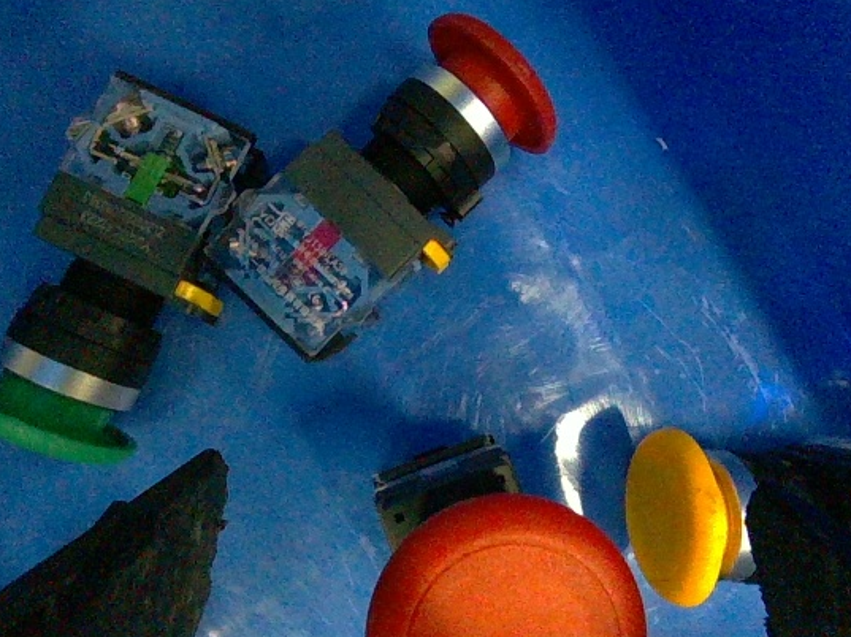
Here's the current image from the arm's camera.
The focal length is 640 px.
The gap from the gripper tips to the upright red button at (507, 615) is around 0.024 m.
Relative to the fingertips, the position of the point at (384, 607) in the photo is lower.
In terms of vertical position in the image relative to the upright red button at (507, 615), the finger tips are further up.
